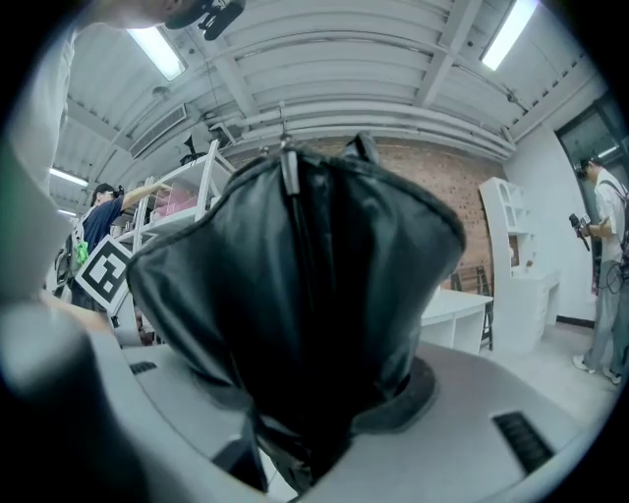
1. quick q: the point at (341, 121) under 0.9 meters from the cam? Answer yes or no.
No
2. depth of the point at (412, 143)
1.4 meters
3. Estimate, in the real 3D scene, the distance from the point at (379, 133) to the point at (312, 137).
0.8 meters
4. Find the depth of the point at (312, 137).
1.5 meters
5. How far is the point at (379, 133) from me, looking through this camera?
1.4 meters
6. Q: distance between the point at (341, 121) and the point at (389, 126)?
0.6 meters
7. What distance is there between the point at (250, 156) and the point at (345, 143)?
1.2 meters
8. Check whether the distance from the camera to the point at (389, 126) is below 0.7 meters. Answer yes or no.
No
